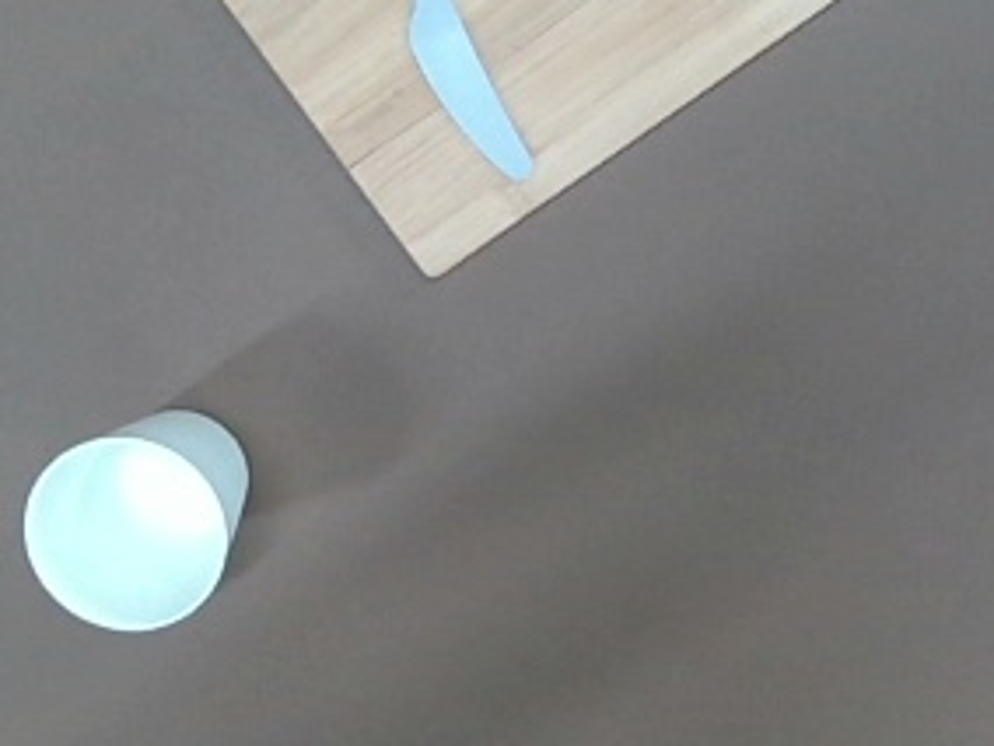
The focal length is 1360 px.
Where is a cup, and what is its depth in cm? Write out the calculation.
Location: (134, 513)
Edges: (107, 437), (182, 618)
Apparent span = √((182 - 107)² + (618 - 437)²) = 196 px
Real span ≈ 7.5 cm
Depth = focal length × real span / apparent span = 1360 × 7.5 / 196 = 52.0 cm
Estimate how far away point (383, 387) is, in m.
0.575
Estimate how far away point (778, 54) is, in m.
0.542
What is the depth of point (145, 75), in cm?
54.2
